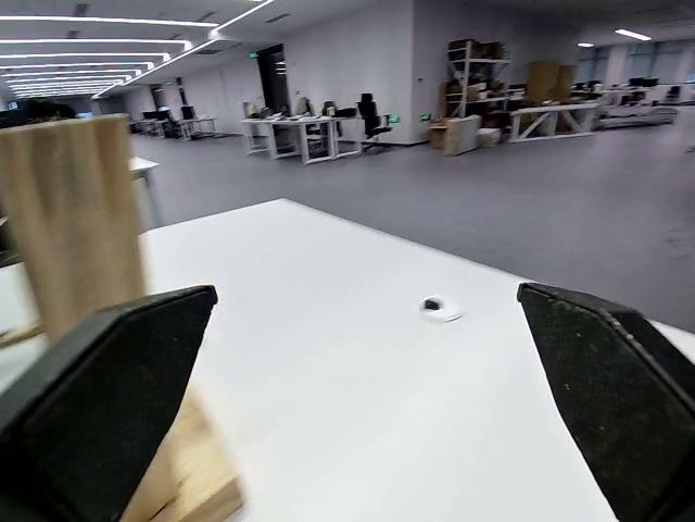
Is the spot at pixel (565, 322) out past 20 cm from the camera? Write 1 for yes and 0 for no.
0
Which sits closer to the camera, the spot at pixel (626, 489) or the spot at pixel (243, 502), in this frame? Reply in plain English.
The spot at pixel (626, 489) sits closer.
What is the distance between the camera and the spot at pixel (409, 331)? Reply in plain English.
Depth: 40.2 cm.
What's the camera depth reading for the spot at pixel (626, 409)? Reply in plain English.
6.1 cm, roughly.
How far away from the viewer does the spot at pixel (645, 325) sit? Reply in plain English.
Roughly 6.3 cm from the viewpoint.
what depth is the spot at pixel (606, 393) at
Reply in plain English.
Approximately 6.5 cm.
